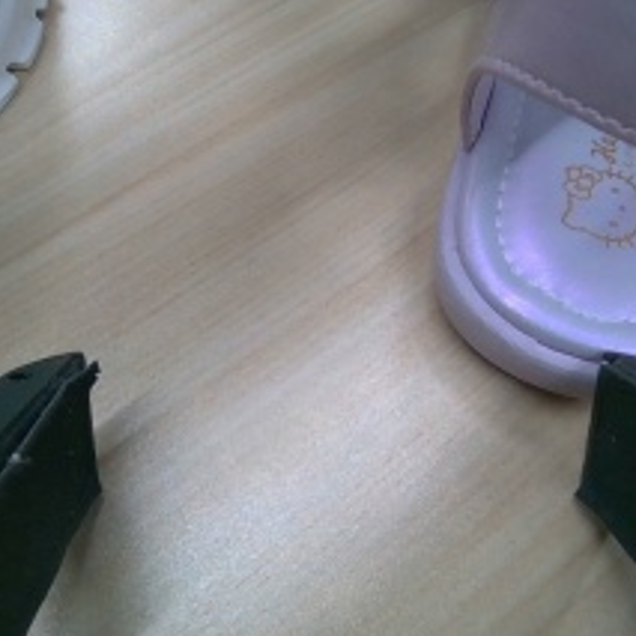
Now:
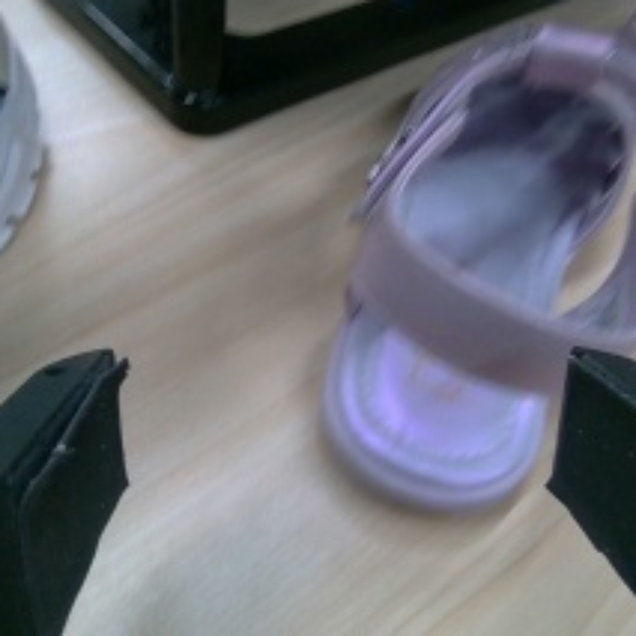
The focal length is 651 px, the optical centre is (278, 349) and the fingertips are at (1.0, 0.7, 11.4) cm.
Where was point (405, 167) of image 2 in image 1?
out of view
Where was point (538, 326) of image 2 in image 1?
out of view
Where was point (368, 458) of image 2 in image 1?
[511, 331]
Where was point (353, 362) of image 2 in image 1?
[479, 205]
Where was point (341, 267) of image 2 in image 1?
[444, 98]
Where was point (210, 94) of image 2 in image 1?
out of view
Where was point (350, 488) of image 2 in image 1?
[486, 373]
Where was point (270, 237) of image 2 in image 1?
[345, 69]
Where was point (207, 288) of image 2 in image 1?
[267, 136]
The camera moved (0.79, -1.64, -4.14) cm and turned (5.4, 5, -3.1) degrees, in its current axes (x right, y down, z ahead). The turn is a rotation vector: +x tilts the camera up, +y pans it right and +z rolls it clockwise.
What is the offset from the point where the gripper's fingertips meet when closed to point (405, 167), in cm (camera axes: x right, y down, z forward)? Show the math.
Same point in image 1: out of view, so can't triangulate
Estimated depth ~ 15.2 cm
Right of the camera = (x - centre x) * depth / focal length = (405 - 278) * 15.2 / 651 = 3.0 cm
Down from the camera = (y - centre y) * depth / focal length = (167 - 349) * 15.2 / 651 = -4.2 cm
From the fingertips = (right, down, depth) - fingertips = (3.0, -4.2, 15.2) - (1.0, 0.7, 11.4) = (2.0, -4.9, 3.8) cm
Is that point where the fingertips would close? no
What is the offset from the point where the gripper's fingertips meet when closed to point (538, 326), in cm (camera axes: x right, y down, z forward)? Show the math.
Same point in image 1: out of view, so can't triangulate
Estimated depth ~ 10.5 cm
Right of the camera = (x - centre x) * depth / focal length = (538 - 278) * 10.5 / 651 = 4.2 cm
Down from the camera = (y - centre y) * depth / focal length = (326 - 349) * 10.5 / 651 = -0.4 cm
From the fingertips = (right, down, depth) - fingertips = (4.2, -0.4, 10.5) - (1.0, 0.7, 11.4) = (3.2, -1.1, -0.9) cm
Is that point where the fingertips would close? maybe
